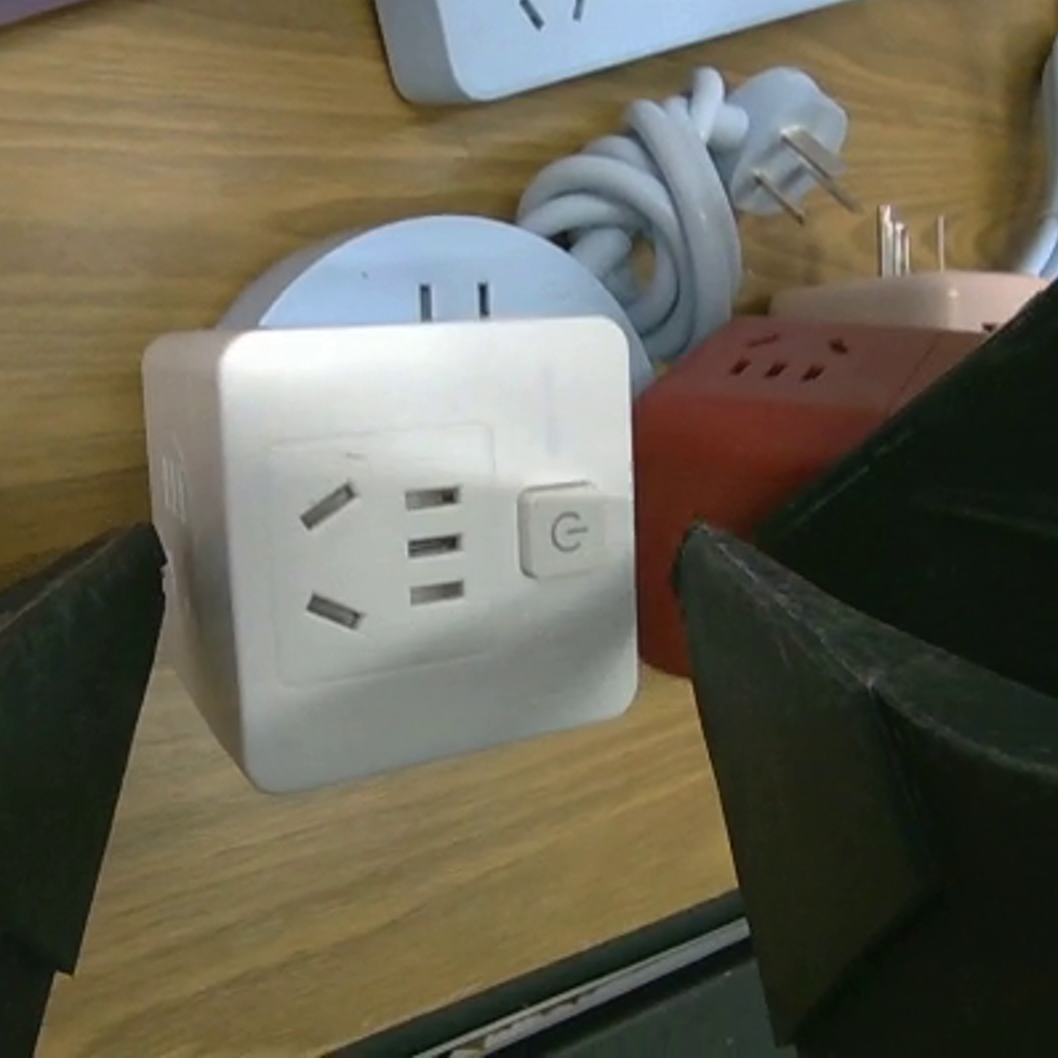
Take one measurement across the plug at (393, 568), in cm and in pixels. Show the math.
True span: about 5.8 cm
Edge pixels: (384, 327), (402, 766)
Apparent span = sqrt((402 - 384)^2 + (766 - 327)^2) = 439 px
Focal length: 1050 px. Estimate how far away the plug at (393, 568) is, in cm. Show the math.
Depth = focal length * true span / apparent span = 1050 * 5.8 / 439 = 13.9 cm
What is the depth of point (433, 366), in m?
0.136
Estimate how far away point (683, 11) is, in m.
0.240
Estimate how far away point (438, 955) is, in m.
0.239
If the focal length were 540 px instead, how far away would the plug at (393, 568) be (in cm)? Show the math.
Depth = focal length * true span / apparent span = 540 * 5.8 / 439 = 7.1 cm
